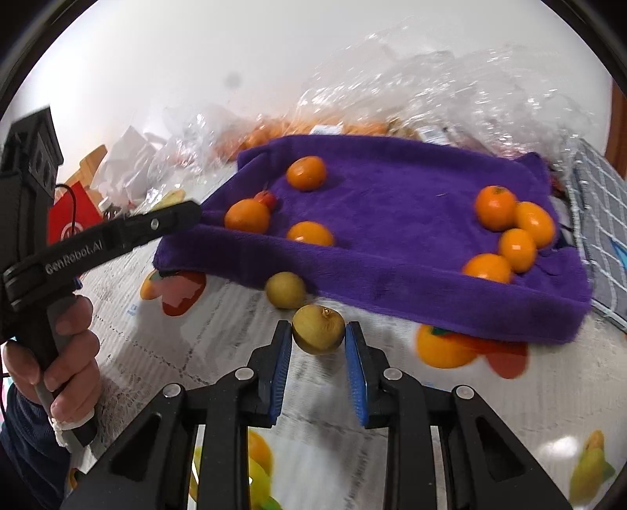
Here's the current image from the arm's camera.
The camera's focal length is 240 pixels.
- what is distance of the spot at pixel (313, 321) to the camera
- I'd say 0.114 meters.
- The spot at pixel (239, 135) from the spot at pixel (442, 254), distance?
- It comes to 0.344 meters.
- Give the range difference of the spot at pixel (239, 135) relative to the spot at pixel (320, 440).
- Close to 0.233 meters.
- Identify whichever of the spot at pixel (348, 343) and the spot at pixel (214, 175) lies farther from the camera.
- The spot at pixel (214, 175) lies farther out.
- What distance separates the spot at pixel (442, 254) from the camera?
- 0.168 meters from the camera.
- depth from camera for the spot at pixel (416, 190)
- Around 0.227 meters.
